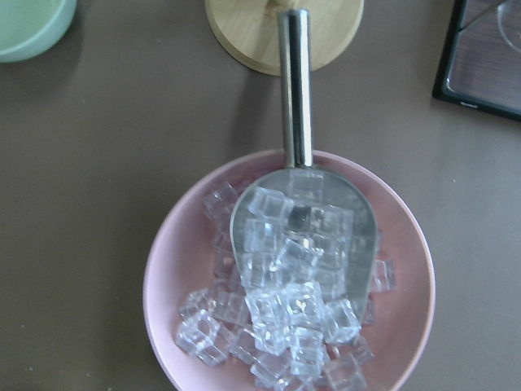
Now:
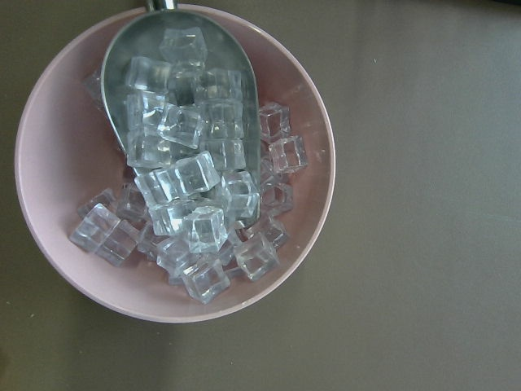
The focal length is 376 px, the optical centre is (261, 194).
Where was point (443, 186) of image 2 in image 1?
[506, 305]
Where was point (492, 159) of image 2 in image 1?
out of view
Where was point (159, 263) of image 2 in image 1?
[252, 370]
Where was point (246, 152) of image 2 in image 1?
[349, 281]
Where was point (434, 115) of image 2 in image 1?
[503, 237]
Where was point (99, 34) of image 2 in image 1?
[232, 166]
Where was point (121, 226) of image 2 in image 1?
[220, 331]
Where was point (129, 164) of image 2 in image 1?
[242, 283]
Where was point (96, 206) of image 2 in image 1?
[200, 312]
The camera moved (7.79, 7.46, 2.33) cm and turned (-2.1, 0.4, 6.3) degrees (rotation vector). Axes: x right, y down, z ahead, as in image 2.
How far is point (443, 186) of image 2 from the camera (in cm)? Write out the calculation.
Match in image 1: (506, 305)
Lens distortion: small
With the camera's turn undone = (506, 305) rotated by (2.1, -0.4, -6.3) degrees = (510, 263)
Parallax in y = 263 - 186 = 77 px
Pixels from centre = 263 - 194 = 69 px
Depth = (focal length * move down - pixels from centre * move ahead) / parallax = (376 * 7.46 - 69 * 2.33) / 77 = (2804.96 - 160.77) / 77 = 2644.19 / 77 = 34.3 cm
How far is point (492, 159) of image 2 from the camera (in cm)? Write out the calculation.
Match in image 1: out of view, so can't triangulate
Estimated depth: about 34.7 cm
